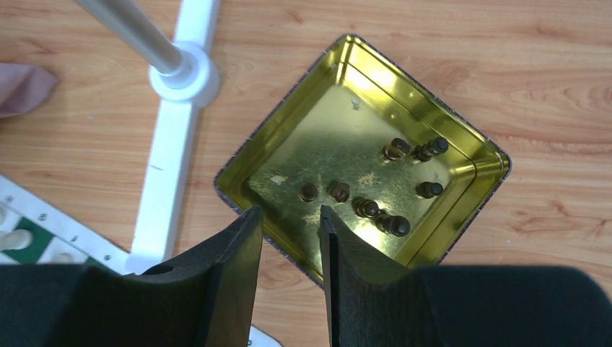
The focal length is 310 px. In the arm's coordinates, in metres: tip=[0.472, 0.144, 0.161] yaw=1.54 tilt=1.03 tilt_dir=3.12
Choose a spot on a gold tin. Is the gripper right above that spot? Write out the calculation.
Gold tin: at (356, 105)
Where the gripper would land: (298, 216)
Offset right in the picture ≈ 0.054 m
Offset up in the picture ≈ 0.105 m
Picture right, in the arm's axes = (cos(yaw), sin(yaw)) = (cos(1.54), sin(1.54)) = (0.031, 1.000)
Picture up, in the arm's axes = (-sin(yaw), cos(yaw)) = (-1.000, 0.031)
Move = offset right × picture right + offset up × picture up = 0.054 × (0.031, 1.000) + 0.105 × (-1.000, 0.031) = (-0.103, 0.057) m
New position = tip + move = (0.472, 0.144) + (-0.103, 0.057) = (0.369, 0.201) m
Length of the move = √((-0.103)² + 0.057²) = 0.118 m
Lined up (within 0.02 m)? 0.118 ≥ 0.02, so no
